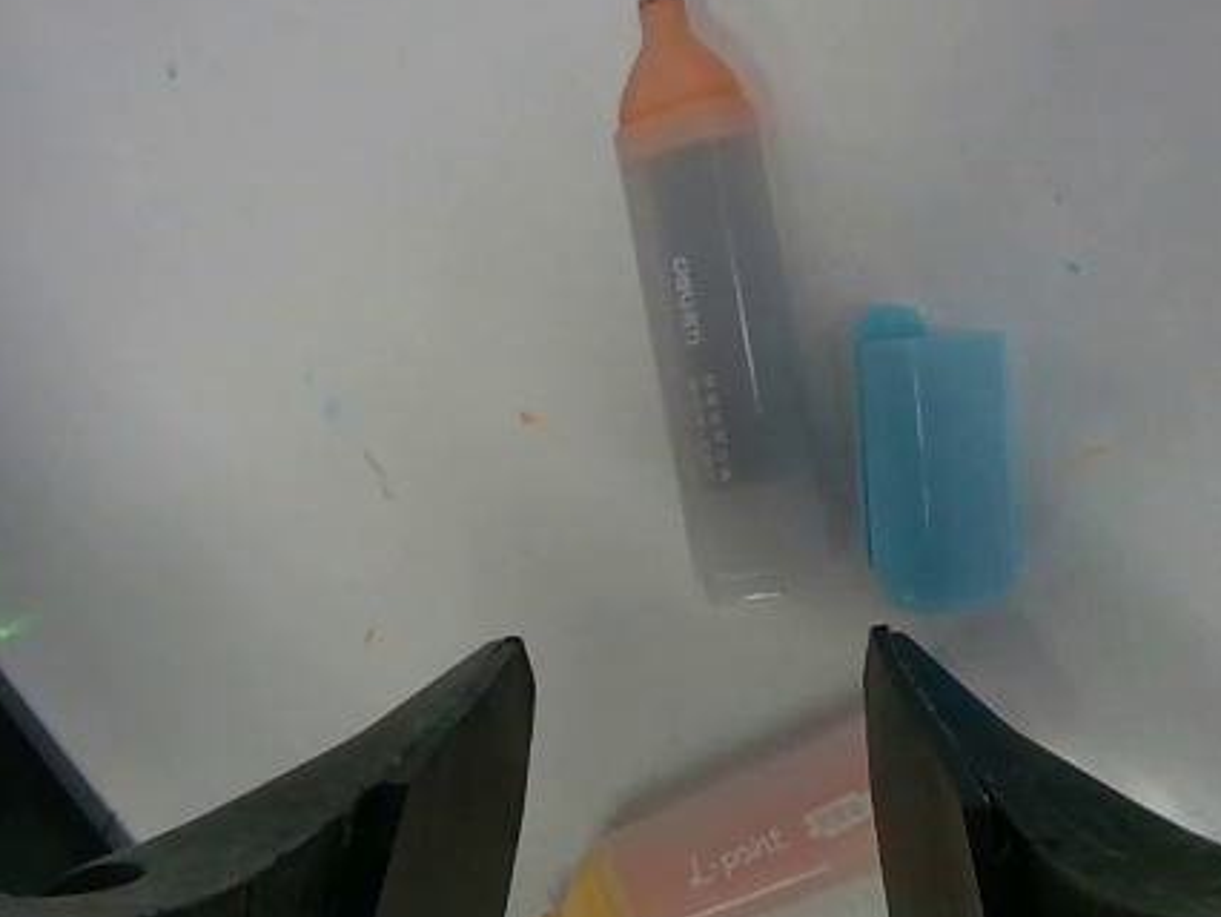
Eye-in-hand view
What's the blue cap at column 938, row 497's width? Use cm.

2.1 cm.

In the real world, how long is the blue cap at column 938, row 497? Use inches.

1.6 in.

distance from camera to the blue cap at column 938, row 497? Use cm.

15.8 cm.

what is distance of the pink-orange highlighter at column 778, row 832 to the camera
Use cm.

18.4 cm.

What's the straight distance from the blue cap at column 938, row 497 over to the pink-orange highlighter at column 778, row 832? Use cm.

6.4 cm.

